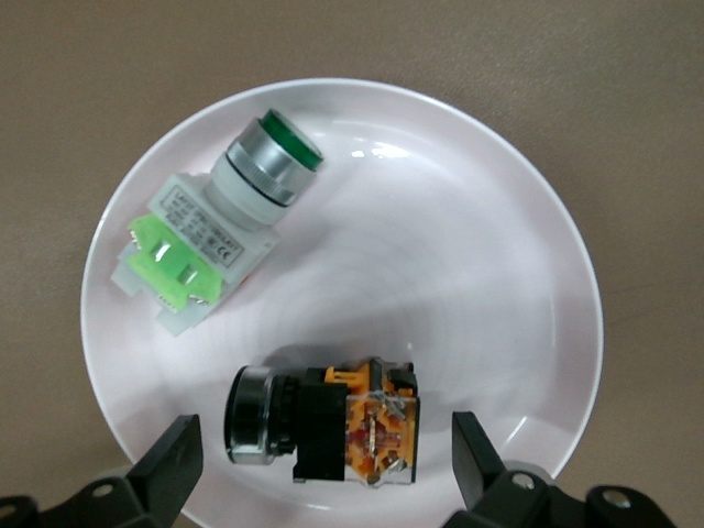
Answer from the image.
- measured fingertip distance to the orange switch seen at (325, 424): 0.018 metres
